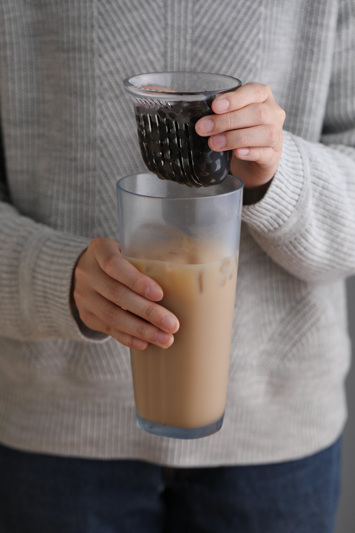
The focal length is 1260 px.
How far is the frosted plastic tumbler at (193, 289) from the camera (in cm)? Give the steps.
Opposite edges: (180, 183), (170, 436)
True span ~ 17.7 cm
Span in the image = sqrt((180 - 170)**2 + (436 - 183)**2) = 253 px
Distance = focal length * true span / span in the image = 1260 * 17.7 / 253 = 88.2 cm
